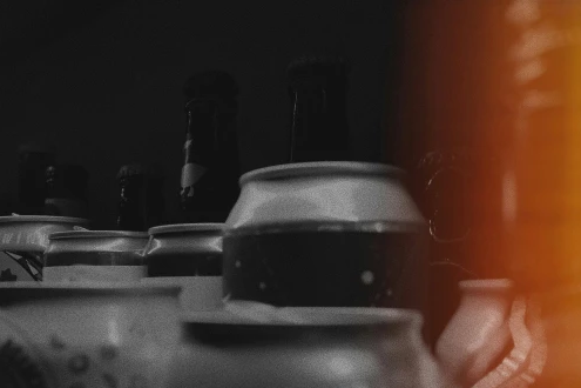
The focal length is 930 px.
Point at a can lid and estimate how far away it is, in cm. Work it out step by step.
Pixel: (321, 171)
Edge pixels: (241, 175), (402, 169)
Apparent size = sqrt((402 - 241)**2 + (175 - 169)**2) = 161 px
Real size ~ 5.6 cm
Depth = focal length * real size / apparent size = 930 * 5.6 / 161 = 32.3 cm
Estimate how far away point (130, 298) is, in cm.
30.7
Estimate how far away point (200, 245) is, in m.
0.401
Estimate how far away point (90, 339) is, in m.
0.295
